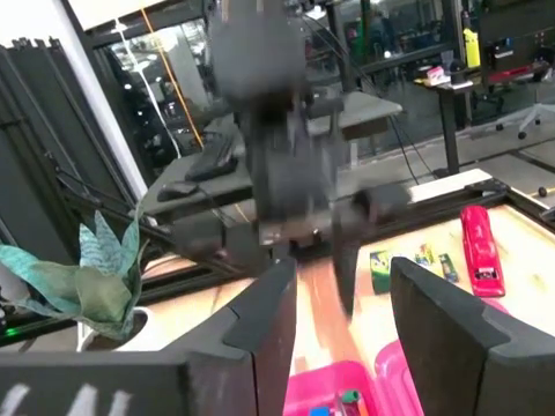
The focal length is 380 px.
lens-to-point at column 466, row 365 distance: 61 mm
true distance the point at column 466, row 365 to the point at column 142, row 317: 525 mm
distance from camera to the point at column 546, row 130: 3183 mm
